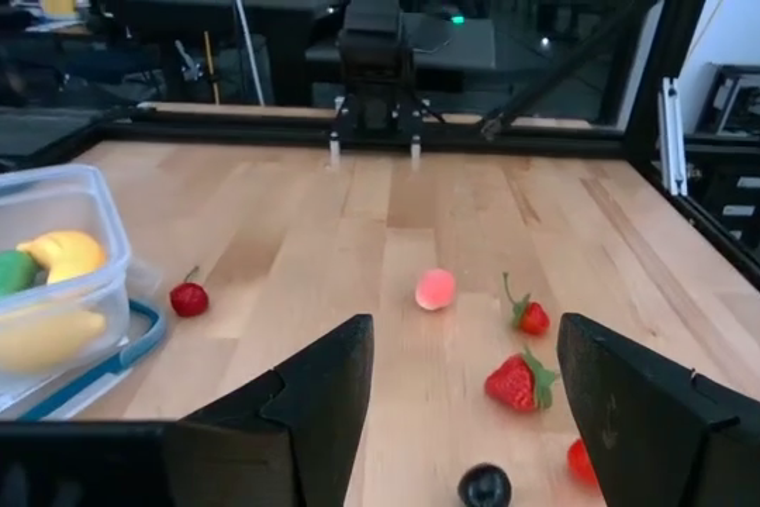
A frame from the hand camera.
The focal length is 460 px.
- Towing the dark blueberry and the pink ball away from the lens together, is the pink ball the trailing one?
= no
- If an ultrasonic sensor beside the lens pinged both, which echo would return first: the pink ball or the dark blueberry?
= the dark blueberry
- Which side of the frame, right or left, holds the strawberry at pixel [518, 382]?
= right
